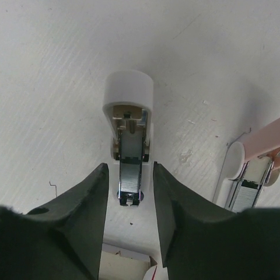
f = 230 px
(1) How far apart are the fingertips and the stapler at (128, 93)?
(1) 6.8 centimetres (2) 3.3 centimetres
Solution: 1
